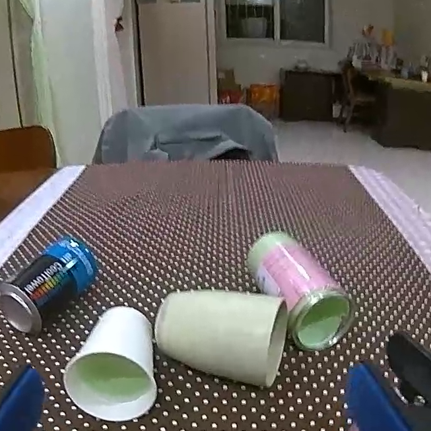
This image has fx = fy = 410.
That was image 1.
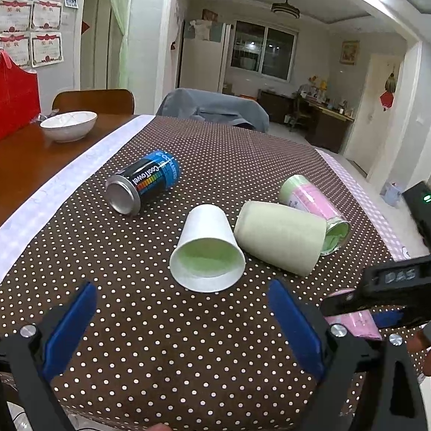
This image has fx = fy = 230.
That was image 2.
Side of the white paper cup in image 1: left.
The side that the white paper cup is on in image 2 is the right.
